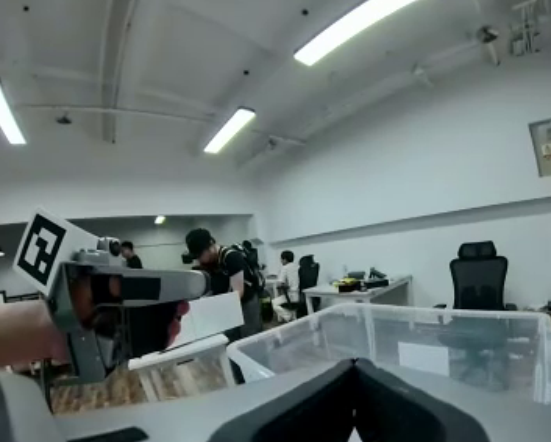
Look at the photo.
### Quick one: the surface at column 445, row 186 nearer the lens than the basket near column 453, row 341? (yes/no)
no

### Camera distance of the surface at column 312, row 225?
3.93 meters

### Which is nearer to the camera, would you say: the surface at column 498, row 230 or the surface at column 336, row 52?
the surface at column 498, row 230

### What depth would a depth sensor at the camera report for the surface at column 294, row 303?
3.46 meters

